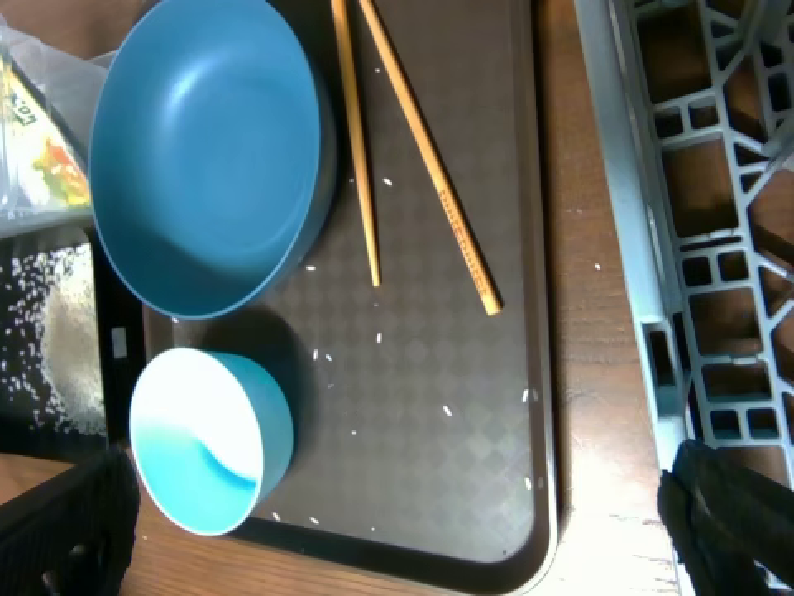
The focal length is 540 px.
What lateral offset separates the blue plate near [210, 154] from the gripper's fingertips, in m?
0.129 metres left.
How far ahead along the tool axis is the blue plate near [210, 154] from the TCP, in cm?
31.1 centimetres.
